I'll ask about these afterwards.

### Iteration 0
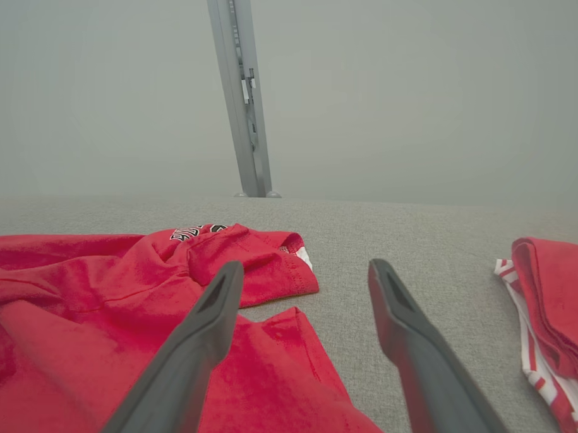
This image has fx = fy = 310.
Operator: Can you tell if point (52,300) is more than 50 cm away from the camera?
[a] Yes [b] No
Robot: [b] No
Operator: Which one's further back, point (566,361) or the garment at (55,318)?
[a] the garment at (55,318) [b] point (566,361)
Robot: [a] the garment at (55,318)

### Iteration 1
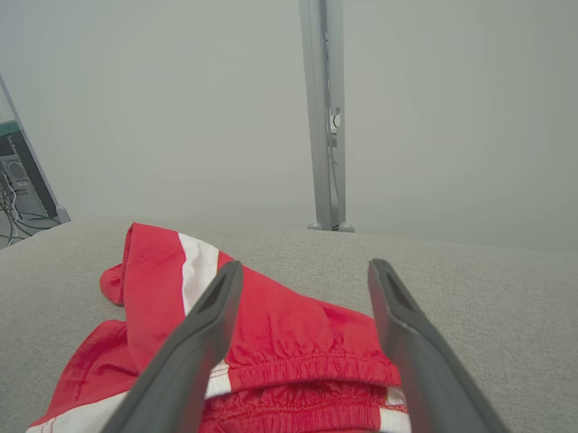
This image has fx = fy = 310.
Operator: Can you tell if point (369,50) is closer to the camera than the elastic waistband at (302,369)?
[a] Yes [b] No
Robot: [b] No

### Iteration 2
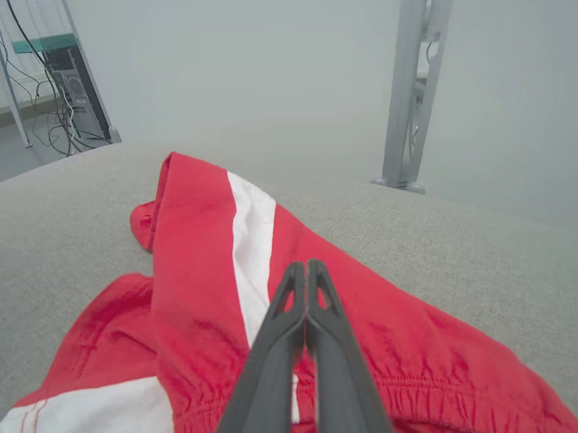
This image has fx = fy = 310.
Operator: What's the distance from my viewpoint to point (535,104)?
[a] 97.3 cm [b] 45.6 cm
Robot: [b] 45.6 cm
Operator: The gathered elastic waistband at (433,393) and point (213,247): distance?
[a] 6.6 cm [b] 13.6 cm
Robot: [b] 13.6 cm
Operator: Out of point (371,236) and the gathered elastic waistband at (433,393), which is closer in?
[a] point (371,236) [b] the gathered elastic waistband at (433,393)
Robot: [b] the gathered elastic waistband at (433,393)
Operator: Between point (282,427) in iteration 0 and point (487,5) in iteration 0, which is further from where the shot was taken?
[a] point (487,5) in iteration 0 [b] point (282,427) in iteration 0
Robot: [a] point (487,5) in iteration 0
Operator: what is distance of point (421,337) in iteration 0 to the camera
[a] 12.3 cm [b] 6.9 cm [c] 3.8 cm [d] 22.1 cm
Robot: [b] 6.9 cm
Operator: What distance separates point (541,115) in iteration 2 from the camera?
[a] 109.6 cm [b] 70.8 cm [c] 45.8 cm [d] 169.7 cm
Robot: [c] 45.8 cm
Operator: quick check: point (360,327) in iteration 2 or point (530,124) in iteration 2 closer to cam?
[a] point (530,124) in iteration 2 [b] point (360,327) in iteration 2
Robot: [b] point (360,327) in iteration 2
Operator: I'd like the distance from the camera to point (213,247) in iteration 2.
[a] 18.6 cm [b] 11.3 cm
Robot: [a] 18.6 cm
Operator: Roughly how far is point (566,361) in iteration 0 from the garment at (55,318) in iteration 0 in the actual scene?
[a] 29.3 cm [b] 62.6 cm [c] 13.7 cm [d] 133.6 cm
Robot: [a] 29.3 cm
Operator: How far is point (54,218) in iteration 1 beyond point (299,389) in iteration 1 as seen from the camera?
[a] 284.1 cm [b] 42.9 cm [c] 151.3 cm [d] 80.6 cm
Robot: [c] 151.3 cm
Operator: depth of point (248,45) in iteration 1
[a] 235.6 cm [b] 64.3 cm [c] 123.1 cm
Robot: [b] 64.3 cm
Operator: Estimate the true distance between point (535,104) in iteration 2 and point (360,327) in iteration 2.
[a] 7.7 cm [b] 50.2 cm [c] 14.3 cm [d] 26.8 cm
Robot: [b] 50.2 cm
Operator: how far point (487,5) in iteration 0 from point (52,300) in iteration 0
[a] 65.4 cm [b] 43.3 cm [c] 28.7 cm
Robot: [a] 65.4 cm
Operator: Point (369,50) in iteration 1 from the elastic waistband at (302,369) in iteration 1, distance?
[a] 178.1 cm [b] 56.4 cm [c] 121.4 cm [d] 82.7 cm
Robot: [b] 56.4 cm
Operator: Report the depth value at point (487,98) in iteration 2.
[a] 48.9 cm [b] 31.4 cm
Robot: [a] 48.9 cm
